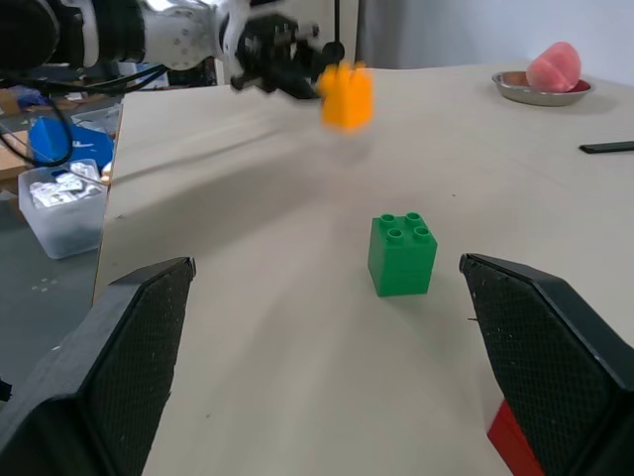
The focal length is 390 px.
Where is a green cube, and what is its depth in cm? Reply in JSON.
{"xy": [403, 245], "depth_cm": 22.0}
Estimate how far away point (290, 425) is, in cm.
17.4
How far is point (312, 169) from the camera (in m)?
0.387
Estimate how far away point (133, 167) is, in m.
0.394
